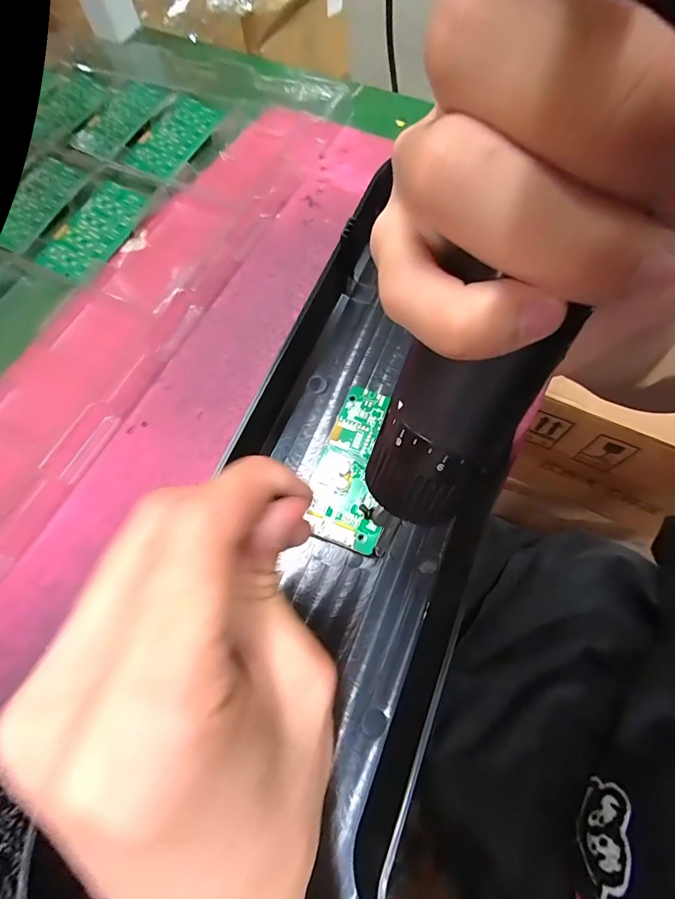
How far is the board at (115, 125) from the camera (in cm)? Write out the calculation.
Edges: (152, 86), (85, 153)
Real size ≈ 9.0 cm
Size in the image = √((152 − 85)² + (153 − 86)²) = 95 px
Focal length ≈ 410 px
Depth = focal length × real size / size in the image = 410 × 9.0 / 95 = 38.8 cm
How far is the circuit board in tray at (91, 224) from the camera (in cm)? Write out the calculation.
Edges: (134, 189), (57, 273)
Real size ≈ 9.1 cm
Size in the image = √((134 − 57)² + (273 − 189)²) = 114 px
Depth = focal length × real size / size in the image = 410 × 9.1 / 114 = 32.7 cm
